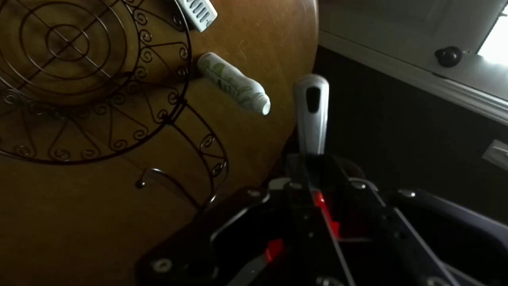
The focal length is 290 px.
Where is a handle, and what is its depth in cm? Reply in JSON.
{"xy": [312, 141], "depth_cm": 15.8}
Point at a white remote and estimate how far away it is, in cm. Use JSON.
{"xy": [203, 17], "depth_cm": 52.9}
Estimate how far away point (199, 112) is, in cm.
67.6
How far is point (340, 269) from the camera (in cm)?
7.3
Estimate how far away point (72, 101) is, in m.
0.486
